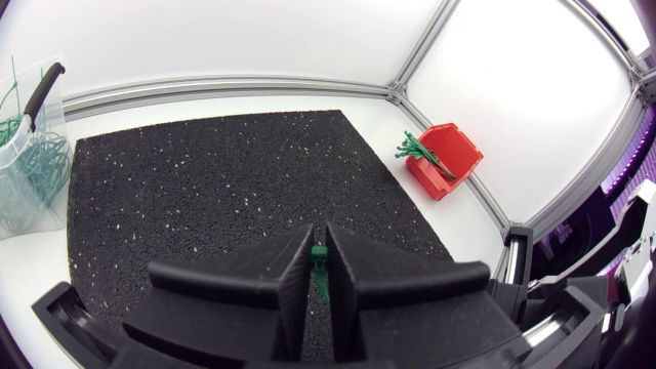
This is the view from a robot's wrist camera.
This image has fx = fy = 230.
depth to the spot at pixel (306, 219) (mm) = 335
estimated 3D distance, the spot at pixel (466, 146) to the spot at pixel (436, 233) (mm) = 316
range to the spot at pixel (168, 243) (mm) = 229
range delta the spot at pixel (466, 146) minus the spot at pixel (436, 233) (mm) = 155
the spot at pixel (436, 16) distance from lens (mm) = 616
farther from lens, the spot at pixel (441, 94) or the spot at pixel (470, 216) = spot at pixel (441, 94)
